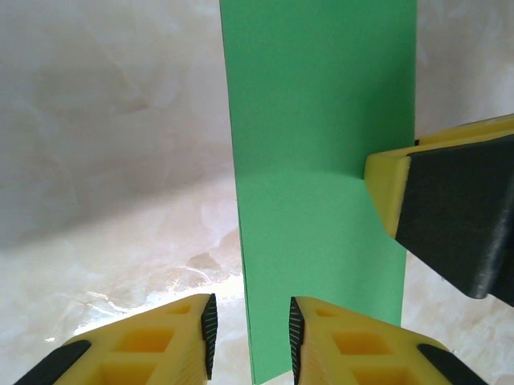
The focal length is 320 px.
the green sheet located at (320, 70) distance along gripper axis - 3 inches.
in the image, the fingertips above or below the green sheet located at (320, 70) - Below.
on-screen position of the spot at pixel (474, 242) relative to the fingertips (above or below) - Above.
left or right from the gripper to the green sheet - Right.
